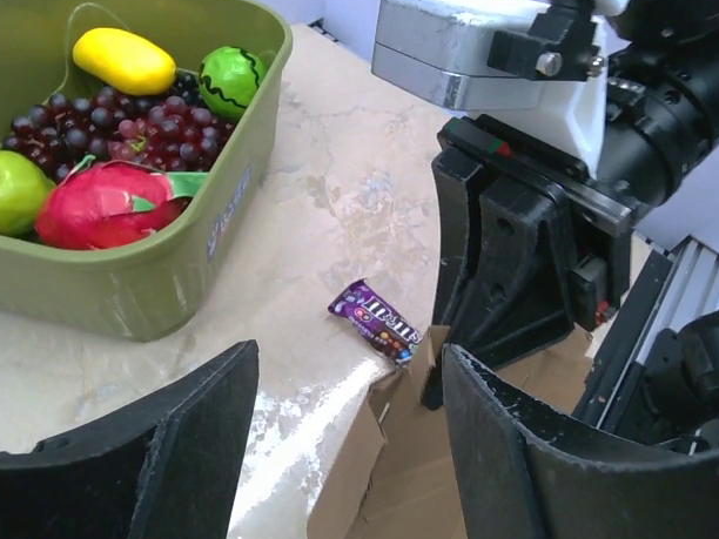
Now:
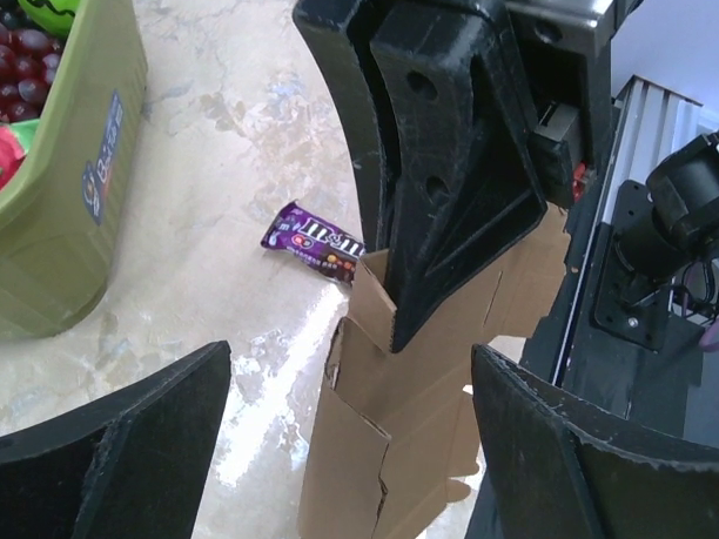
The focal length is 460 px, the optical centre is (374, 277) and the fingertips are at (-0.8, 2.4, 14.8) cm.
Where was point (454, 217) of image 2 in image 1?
[504, 315]
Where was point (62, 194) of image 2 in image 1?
[197, 234]
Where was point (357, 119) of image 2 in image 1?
[455, 233]
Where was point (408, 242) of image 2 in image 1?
[466, 324]
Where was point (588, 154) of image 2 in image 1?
[610, 295]
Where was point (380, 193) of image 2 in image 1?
[455, 285]
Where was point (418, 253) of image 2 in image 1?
[472, 334]
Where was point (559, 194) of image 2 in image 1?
[585, 319]
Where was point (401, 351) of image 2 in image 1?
[436, 410]
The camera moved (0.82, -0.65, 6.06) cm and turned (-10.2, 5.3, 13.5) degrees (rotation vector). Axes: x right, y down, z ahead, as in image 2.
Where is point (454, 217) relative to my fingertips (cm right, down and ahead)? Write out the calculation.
In image 1: (504, 315)
Lens distortion: small
Corrected for the turn = (504, 315) rotated by (10.2, -5.3, -13.5) degrees = (456, 208)
Disparity in y = 208 - 217 = -9 px, too small to triangulate
Depth by eye ≈ 15.0 cm
Right of the camera = (x - centre x) · depth / focal length = (454 - 374) · 15.0 / 460 = 2.6 cm
Down from the camera = (y - centre y) · depth / focal length = (217 - 277) · 15.0 / 460 = -2.0 cm
Offset = (right, down, depth) - fingertips = (2.6, -2.0, 15.0) - (-0.8, 2.4, 14.8) = (3.4, -4.4, 0.2) cm
Between the fingers? no
